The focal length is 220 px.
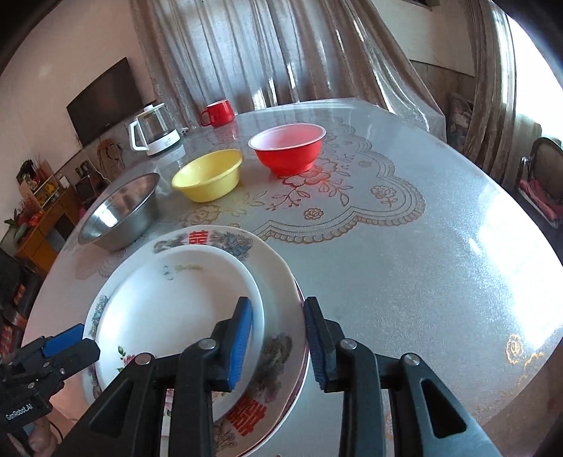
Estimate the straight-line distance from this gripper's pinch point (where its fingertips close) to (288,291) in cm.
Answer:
1.0

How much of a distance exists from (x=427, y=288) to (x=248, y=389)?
0.156 metres

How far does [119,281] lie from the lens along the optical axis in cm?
16.9

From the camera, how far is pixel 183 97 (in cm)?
144.0

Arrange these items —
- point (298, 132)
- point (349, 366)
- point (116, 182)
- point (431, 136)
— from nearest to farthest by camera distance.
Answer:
1. point (349, 366)
2. point (298, 132)
3. point (431, 136)
4. point (116, 182)

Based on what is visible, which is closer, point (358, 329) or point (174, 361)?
point (174, 361)

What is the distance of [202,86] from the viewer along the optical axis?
1.382 meters

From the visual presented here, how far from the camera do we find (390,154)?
1.009 ft

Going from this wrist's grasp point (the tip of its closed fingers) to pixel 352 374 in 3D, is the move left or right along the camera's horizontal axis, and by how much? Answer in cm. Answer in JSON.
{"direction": "right", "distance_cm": 2.4}

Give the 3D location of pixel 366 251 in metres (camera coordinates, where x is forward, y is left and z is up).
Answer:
(0.188, -0.082, -0.006)

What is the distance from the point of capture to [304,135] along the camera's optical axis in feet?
1.028

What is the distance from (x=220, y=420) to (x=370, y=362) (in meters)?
0.086

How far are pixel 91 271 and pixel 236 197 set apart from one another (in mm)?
276

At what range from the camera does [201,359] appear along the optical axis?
0.216 feet

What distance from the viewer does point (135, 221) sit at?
0.830 feet

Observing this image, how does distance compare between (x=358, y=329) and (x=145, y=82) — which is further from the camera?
(x=145, y=82)

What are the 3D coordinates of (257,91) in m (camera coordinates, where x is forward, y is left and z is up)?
(1.469, 0.162, 1.282)

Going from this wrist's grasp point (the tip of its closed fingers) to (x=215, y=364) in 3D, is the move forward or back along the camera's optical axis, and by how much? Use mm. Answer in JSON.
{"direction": "back", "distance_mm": 60}

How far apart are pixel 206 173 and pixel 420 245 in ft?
1.077

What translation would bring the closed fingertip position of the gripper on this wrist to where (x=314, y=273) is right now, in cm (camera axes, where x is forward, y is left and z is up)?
(5.5, -3.1, 1.2)

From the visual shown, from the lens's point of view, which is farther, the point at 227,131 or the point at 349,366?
the point at 227,131

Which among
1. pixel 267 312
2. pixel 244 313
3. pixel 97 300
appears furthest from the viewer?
pixel 97 300

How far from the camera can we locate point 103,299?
155 mm

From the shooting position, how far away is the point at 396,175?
264 mm

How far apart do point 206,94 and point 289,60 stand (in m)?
0.753

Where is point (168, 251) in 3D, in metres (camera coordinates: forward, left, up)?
(0.181, 0.099, -0.005)

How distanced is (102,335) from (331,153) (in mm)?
402
